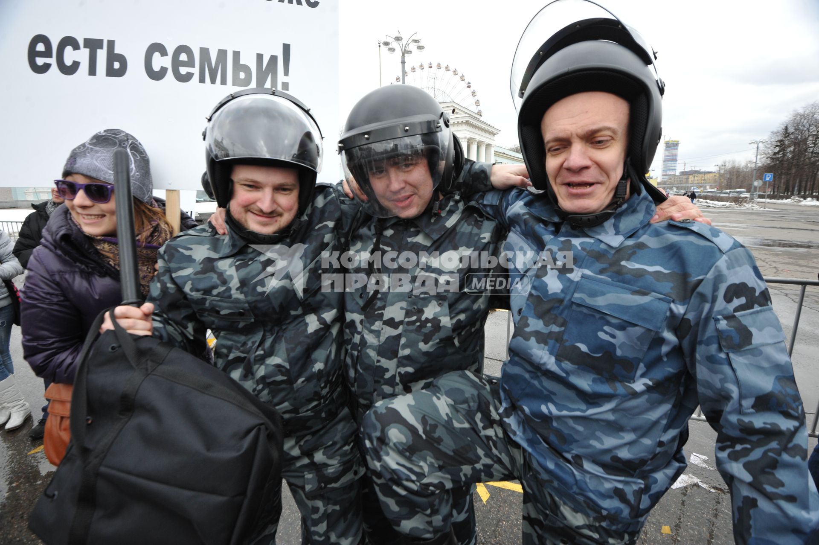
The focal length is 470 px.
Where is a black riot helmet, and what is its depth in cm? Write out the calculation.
Position in the image: (397, 147)
Opposite edges: (368, 211), (422, 90)
Apparent size = sqrt((422 - 368)^2 + (211 - 90)^2) = 133 px
True size: about 36.0 cm
Distance from the camera = focal length * true size / apparent size = 470 * 36.0 / 133 = 127.2 cm
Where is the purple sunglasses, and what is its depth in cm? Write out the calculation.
Position in the image: (88, 188)
Opposite edges: (54, 185), (111, 193)
Apparent size = sqrt((111 - 54)^2 + (193 - 185)^2) = 58 px
True size: about 16.1 cm
Distance from the camera = focal length * true size / apparent size = 470 * 16.1 / 58 = 130.5 cm
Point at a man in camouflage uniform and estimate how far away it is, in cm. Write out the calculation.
Position in the image: (272, 299)
Opposite edges: (233, 96), (318, 542)
Apparent size = sqrt((318 - 233)^2 + (542 - 96)^2) = 454 px
True size: about 114.8 cm
Distance from the camera = focal length * true size / apparent size = 470 * 114.8 / 454 = 118.8 cm
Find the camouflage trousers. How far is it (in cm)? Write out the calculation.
Position in the image: (323, 482)
Opposite edges: (322, 544), (325, 423)
Apparent size = sqrt((325 - 322)^2 + (544 - 423)^2) = 121 px
True size: about 31.9 cm
Distance from the camera = focal length * true size / apparent size = 470 * 31.9 / 121 = 123.9 cm
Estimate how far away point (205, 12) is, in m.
1.459
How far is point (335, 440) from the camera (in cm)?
123.2
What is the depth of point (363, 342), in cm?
119.7
